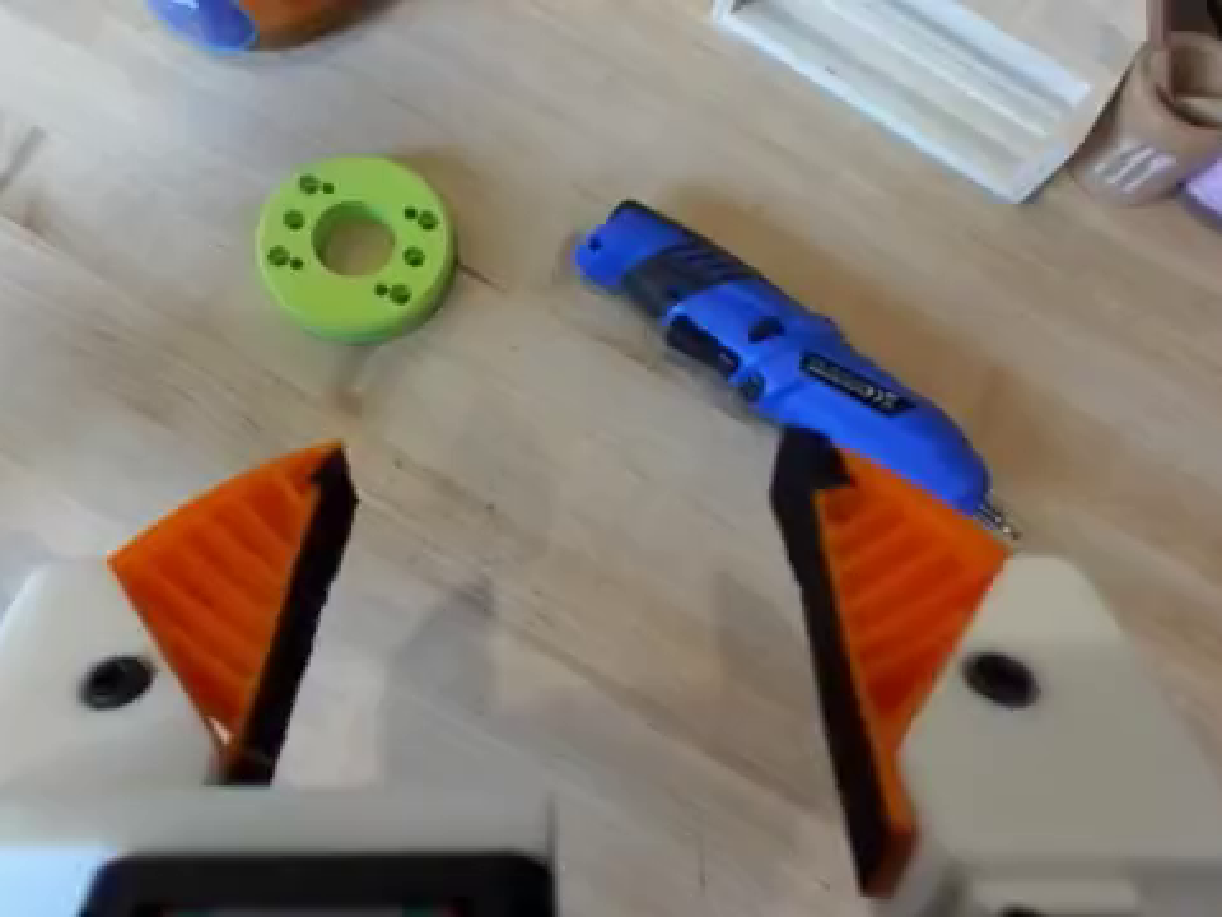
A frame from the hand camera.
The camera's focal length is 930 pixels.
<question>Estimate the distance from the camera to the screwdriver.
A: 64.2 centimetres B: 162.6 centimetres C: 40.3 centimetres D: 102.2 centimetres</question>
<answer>C</answer>
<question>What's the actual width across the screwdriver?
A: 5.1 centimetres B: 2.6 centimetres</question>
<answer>A</answer>
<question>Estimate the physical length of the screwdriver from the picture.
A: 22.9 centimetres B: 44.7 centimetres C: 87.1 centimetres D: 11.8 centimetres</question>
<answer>A</answer>
